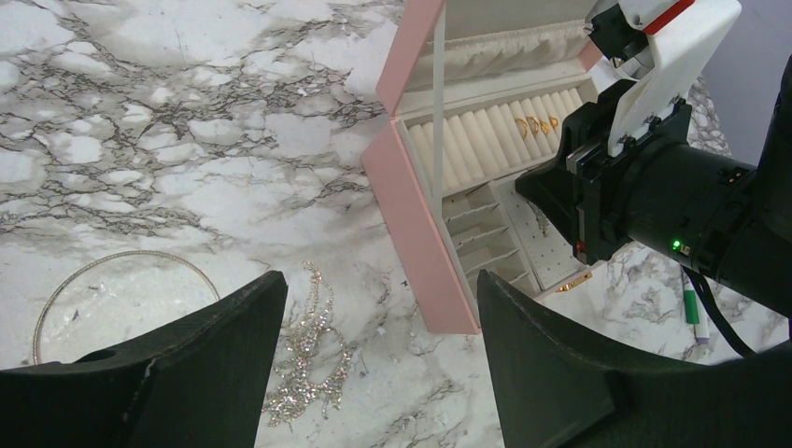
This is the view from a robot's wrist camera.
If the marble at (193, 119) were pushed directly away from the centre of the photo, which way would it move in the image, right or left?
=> left
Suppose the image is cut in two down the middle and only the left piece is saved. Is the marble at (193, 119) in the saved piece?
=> yes
